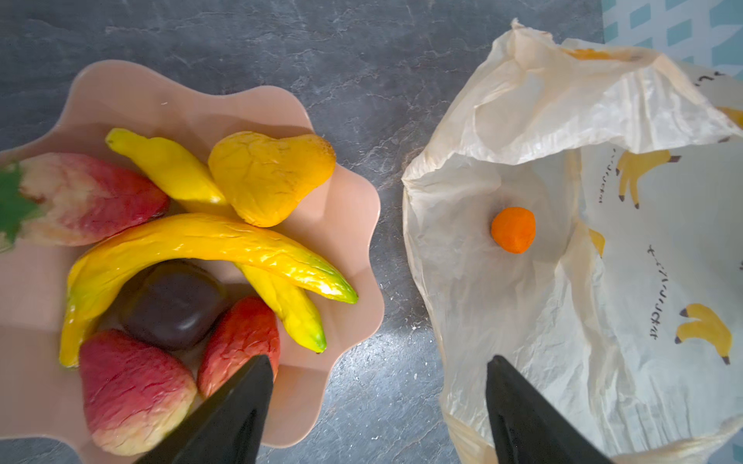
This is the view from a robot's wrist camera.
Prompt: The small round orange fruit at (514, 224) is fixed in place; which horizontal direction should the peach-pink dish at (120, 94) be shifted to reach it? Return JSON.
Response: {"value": "right"}

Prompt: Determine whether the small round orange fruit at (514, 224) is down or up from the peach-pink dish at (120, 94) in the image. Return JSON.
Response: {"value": "down"}

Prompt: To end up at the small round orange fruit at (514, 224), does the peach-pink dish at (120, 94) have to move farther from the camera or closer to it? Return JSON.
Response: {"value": "farther"}

